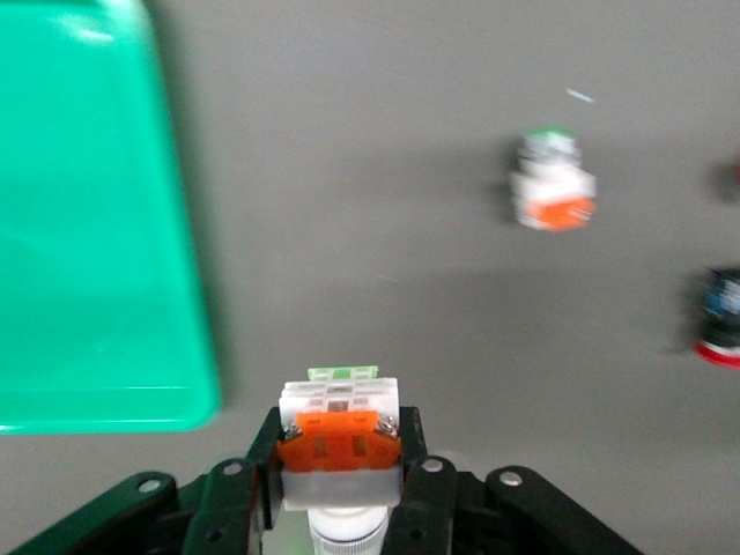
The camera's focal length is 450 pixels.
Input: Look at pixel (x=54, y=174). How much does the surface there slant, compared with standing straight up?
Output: roughly 89°
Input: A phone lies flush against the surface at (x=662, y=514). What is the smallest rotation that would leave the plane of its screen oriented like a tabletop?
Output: roughly 0°
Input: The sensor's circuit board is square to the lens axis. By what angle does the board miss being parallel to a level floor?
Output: roughly 26°
